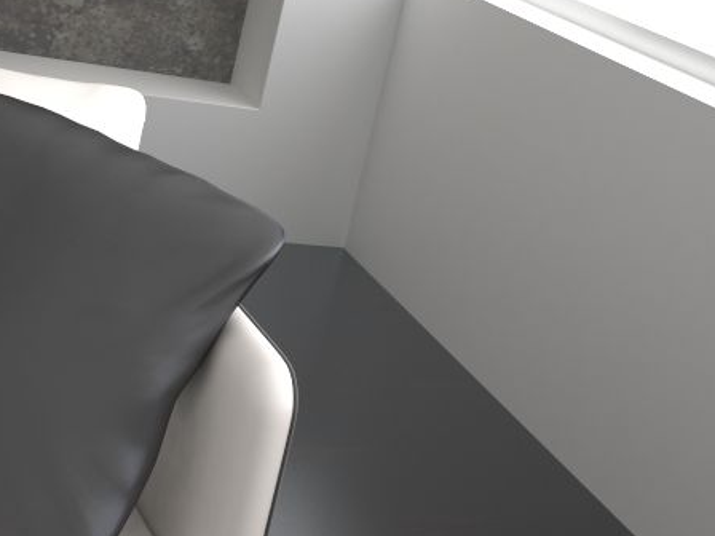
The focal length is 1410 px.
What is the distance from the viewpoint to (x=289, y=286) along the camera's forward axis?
3.83 m

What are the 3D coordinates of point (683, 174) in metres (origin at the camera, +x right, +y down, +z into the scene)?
(0.66, -0.19, 2.79)

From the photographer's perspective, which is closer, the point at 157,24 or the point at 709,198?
the point at 709,198

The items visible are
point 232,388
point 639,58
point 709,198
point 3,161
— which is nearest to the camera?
point 232,388

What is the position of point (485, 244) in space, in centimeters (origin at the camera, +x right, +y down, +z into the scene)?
(32, -6, 349)

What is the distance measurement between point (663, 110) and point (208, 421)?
155 cm

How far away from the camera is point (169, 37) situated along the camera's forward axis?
13.5 feet

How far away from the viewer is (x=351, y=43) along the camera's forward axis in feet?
13.2

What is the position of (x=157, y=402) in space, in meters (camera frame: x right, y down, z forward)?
(-0.22, 0.15, 1.60)

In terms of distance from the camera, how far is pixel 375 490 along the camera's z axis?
282 cm

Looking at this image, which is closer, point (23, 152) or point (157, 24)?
point (23, 152)

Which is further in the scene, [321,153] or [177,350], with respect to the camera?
[321,153]

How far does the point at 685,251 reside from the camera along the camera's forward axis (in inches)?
109

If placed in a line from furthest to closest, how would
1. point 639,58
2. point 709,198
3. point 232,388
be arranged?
point 639,58 → point 709,198 → point 232,388

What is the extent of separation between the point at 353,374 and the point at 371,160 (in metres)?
0.96

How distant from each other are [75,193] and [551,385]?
1708 millimetres

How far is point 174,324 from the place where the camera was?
5.31 ft

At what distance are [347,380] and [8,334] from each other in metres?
1.71

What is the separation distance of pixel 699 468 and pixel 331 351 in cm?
106

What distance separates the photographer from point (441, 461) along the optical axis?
3.00 m

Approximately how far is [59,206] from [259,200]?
2408mm

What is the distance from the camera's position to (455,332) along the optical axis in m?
3.60

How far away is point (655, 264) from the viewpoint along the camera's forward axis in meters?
2.86
